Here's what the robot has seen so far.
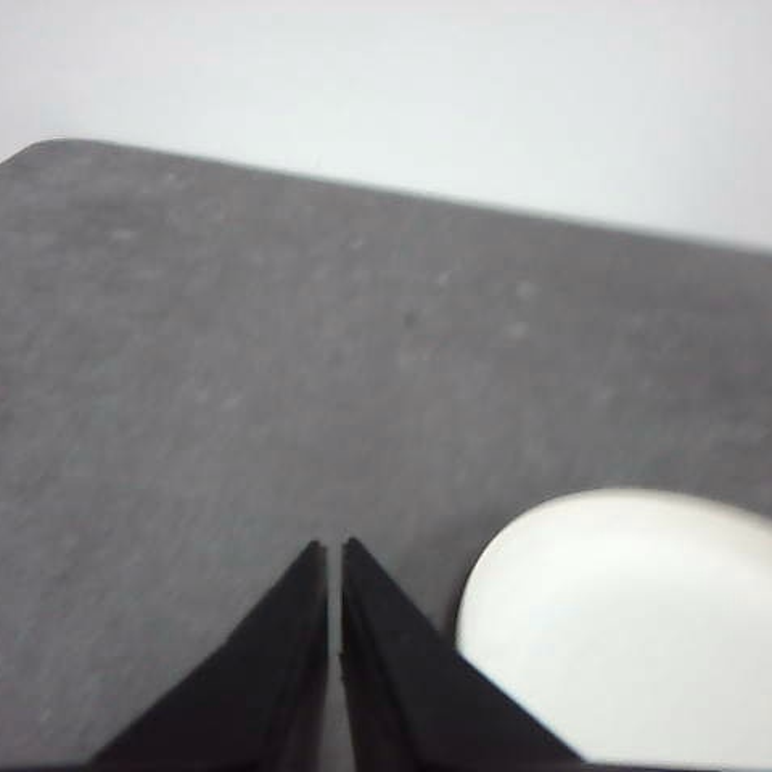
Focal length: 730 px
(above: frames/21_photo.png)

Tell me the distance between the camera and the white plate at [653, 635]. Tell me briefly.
Estimated at 28.7 centimeters.
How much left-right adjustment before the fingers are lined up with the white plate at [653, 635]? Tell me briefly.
Best guess: 12.3 centimeters to the right.
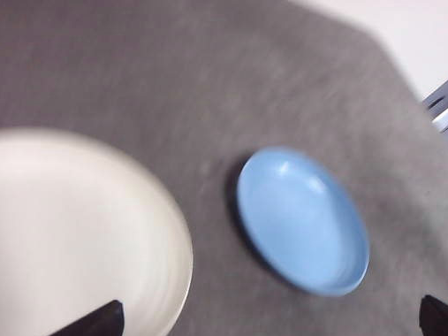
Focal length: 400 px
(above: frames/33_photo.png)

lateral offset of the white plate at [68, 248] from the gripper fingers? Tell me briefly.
Should be 16.3 centimeters to the left.
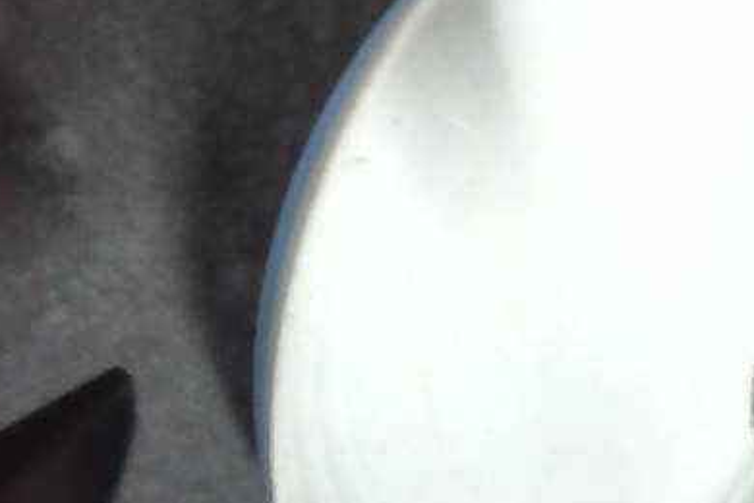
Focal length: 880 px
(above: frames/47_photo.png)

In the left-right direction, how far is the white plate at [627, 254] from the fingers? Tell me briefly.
About 4.2 centimeters to the right, I think.
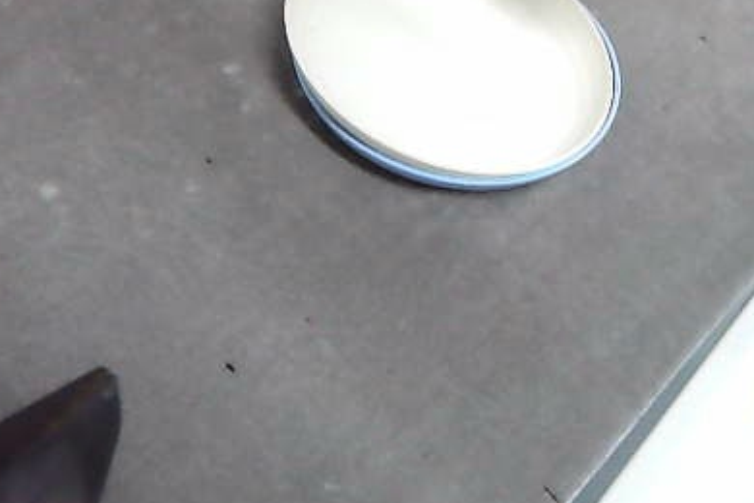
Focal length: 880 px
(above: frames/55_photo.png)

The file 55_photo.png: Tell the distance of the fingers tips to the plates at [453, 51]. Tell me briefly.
Roughly 44.2 centimeters.
